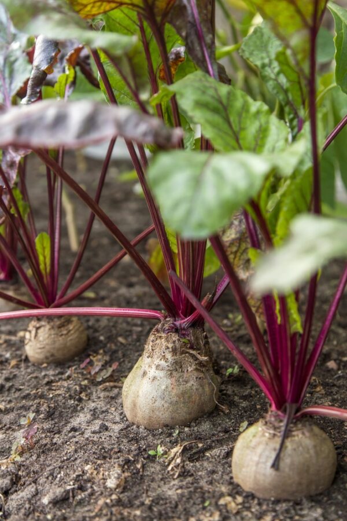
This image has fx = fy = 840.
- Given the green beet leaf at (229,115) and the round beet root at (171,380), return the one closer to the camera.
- The green beet leaf.
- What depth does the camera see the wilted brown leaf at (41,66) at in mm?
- 773mm.
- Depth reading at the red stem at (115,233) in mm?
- 723mm.
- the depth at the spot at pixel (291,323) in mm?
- 655mm.
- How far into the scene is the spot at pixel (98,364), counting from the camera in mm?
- 888mm.
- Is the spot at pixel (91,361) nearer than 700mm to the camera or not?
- No.
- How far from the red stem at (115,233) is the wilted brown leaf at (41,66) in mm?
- 177mm.
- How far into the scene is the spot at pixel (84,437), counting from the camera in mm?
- 761mm.
